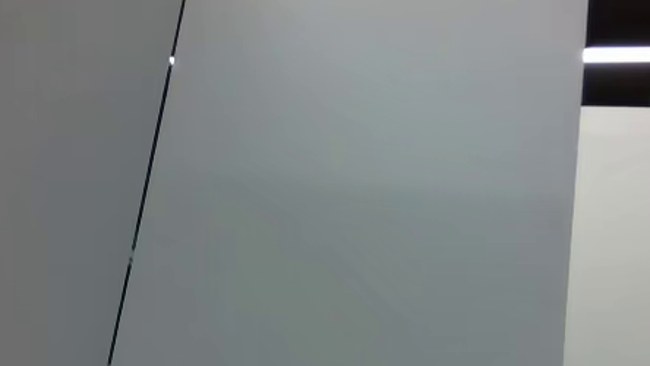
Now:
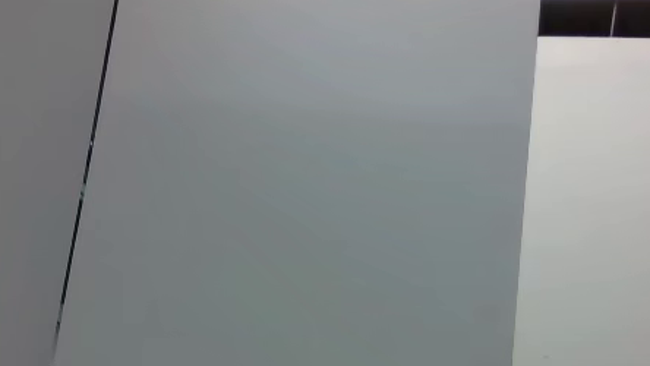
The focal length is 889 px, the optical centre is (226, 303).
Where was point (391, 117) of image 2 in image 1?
[435, 190]
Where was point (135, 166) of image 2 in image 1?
[183, 232]
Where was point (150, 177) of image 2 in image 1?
[196, 244]
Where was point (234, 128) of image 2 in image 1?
[280, 197]
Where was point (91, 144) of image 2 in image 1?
[141, 210]
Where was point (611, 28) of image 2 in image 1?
out of view
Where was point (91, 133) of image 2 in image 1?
[141, 201]
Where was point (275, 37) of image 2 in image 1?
[322, 111]
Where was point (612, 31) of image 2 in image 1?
out of view
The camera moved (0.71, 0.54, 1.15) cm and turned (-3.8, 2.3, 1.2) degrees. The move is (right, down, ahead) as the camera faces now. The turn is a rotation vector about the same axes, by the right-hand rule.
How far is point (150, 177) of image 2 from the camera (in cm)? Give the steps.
Same point in image 1: (196, 244)
Lens distortion: small
Corrected for the turn = (196, 244) rotated by (3.8, -2.3, -1.2) degrees = (158, 185)
Disparity in x = 158 - 150 = 8 px, too small to triangulate
Estimated depth ≈ 83.0 cm
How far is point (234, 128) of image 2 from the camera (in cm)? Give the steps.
Same point in image 1: (280, 197)
Lens distortion: small
Corrected for the turn = (280, 197) rotated by (3.8, -2.3, -1.2) degrees = (242, 136)
Disparity in x = 242 - 234 = 8 px, too small to triangulate
Estimated depth ≈ 82.4 cm
